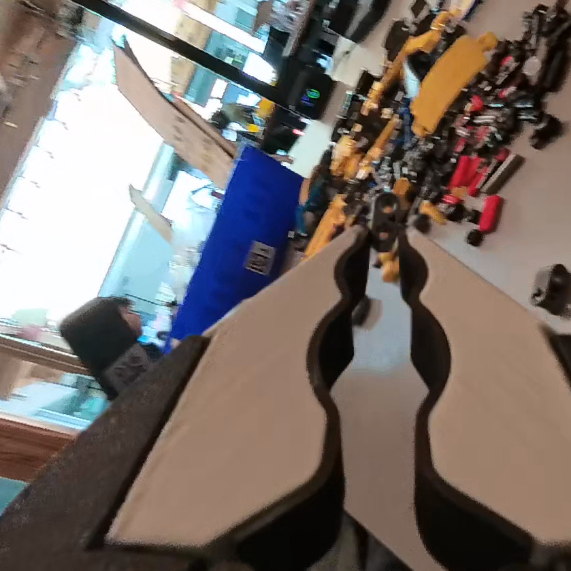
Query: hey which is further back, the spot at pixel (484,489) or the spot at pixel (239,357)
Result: spot at pixel (239,357)
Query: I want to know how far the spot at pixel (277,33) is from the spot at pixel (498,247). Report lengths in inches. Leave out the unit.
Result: 210.6
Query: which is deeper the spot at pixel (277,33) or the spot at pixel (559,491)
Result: spot at pixel (277,33)
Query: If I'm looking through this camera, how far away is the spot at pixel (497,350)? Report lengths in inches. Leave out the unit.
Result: 3.4
